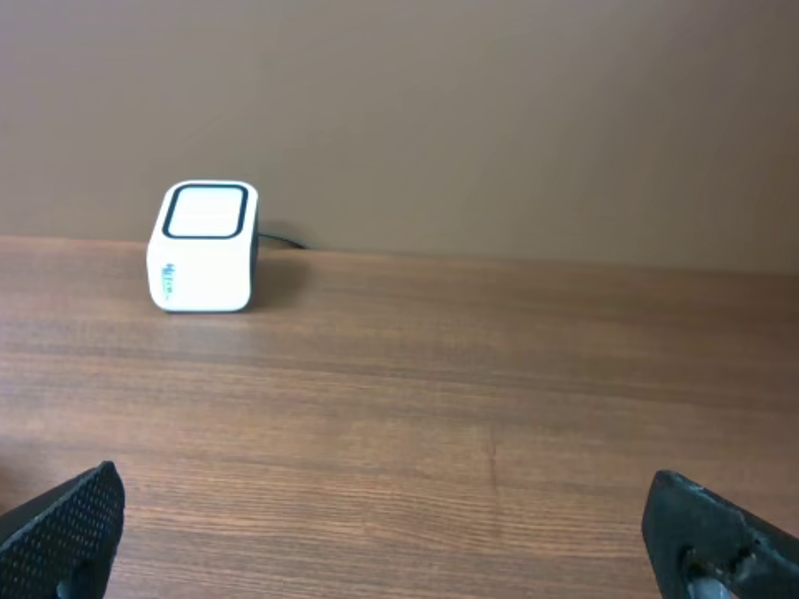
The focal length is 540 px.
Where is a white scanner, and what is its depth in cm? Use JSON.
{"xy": [202, 243], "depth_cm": 47.8}
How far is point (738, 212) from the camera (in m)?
0.60
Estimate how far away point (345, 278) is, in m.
0.57
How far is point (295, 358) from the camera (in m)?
0.44
